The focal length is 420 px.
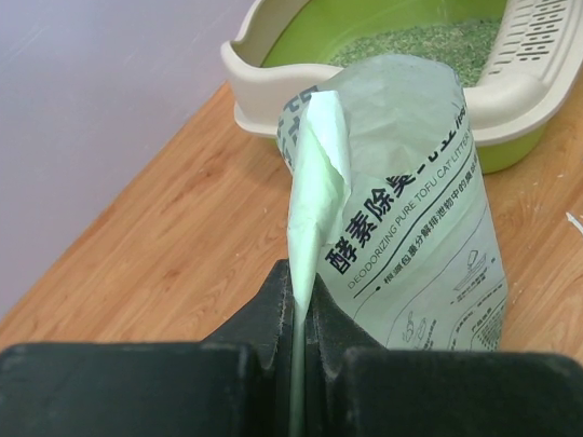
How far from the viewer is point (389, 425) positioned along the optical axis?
0.098 ft

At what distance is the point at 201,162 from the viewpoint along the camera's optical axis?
0.64 m

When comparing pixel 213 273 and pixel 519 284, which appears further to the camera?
pixel 213 273

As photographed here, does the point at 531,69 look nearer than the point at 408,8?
Yes

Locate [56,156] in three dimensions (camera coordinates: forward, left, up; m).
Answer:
(0.626, 0.346, 0.091)

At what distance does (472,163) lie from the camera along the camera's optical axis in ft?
0.61

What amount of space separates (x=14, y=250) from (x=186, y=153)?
297 millimetres

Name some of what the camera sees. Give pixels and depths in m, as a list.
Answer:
- bag [414, 208]: 0.170 m

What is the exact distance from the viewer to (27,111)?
1.906 feet

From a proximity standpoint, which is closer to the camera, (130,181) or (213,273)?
(213,273)

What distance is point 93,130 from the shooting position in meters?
0.64

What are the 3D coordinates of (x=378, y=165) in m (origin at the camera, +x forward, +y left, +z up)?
(0.163, -0.034, 0.020)

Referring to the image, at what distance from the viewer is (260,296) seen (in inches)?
4.35

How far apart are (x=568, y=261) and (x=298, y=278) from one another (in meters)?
0.31

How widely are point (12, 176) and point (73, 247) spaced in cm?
14.2

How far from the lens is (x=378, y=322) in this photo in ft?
0.59

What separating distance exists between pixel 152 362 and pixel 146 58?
0.70 metres

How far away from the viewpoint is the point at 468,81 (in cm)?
46.5
